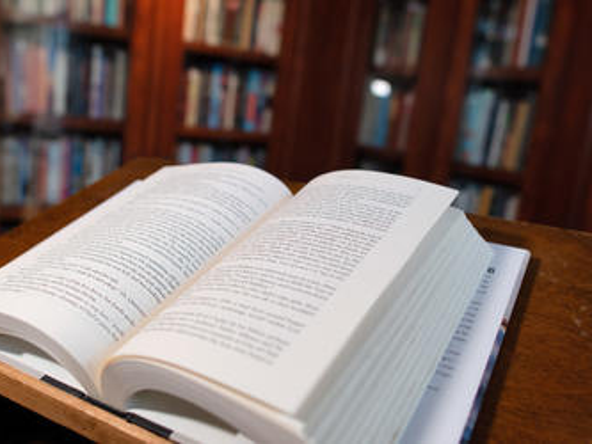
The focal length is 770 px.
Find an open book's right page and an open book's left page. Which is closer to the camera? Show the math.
Open book's right page: pixel (294, 288), depth ≈ 41.5 cm
Open book's left page: pixel (116, 263), depth ≈ 46.6 cm
Compare the depths: 41.5 < 46.6
Closer to the camera: open book's right page
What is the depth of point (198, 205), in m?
0.513
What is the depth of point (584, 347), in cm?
44.6
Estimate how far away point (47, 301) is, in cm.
44.4
